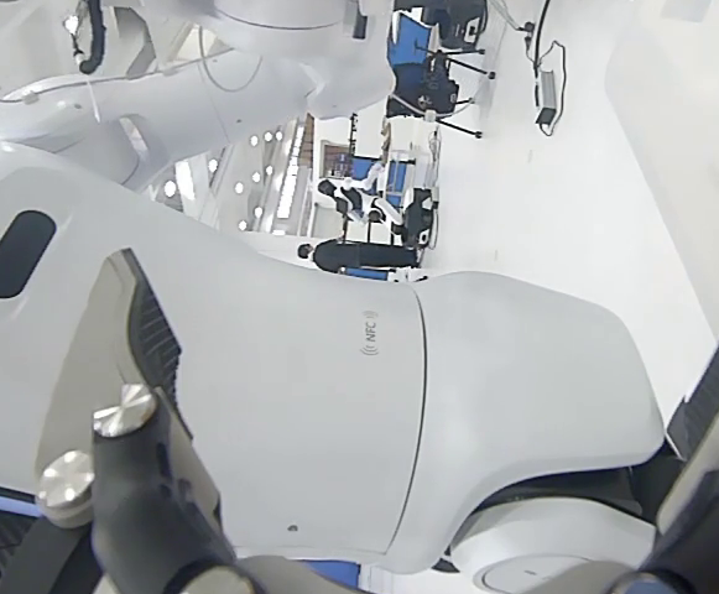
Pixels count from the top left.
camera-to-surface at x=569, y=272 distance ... 2.125 m.
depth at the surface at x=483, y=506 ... 0.438 m.
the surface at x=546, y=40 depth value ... 2.546 m.
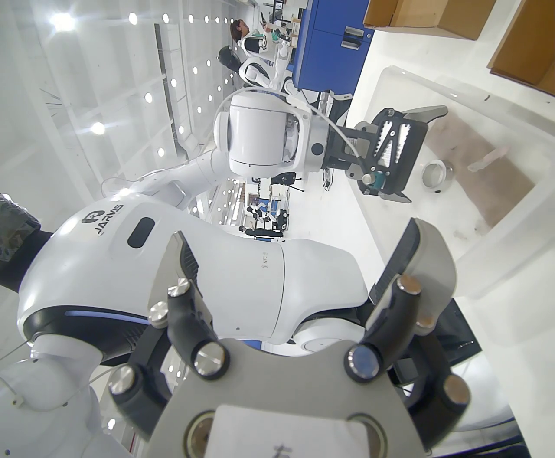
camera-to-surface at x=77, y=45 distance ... 2.435 m.
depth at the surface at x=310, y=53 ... 1.162 m.
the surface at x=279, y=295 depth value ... 0.406 m.
